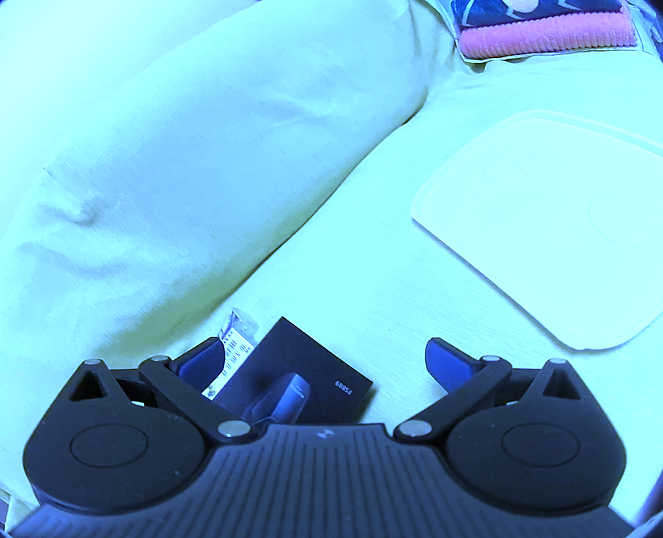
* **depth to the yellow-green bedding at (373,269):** 312 millimetres.
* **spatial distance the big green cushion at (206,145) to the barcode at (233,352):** 333 millimetres.
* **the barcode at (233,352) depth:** 335 millimetres.
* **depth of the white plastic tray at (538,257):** 183 millimetres.
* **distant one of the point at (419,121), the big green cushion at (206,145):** The point at (419,121).
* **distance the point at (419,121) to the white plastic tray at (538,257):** 473 millimetres.
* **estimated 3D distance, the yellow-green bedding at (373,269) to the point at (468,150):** 191 millimetres.
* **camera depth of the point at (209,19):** 628 millimetres.
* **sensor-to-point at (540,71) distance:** 387 millimetres.
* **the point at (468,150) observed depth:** 327 millimetres.
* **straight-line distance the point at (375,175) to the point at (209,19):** 721 millimetres.
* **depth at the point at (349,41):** 515 millimetres.
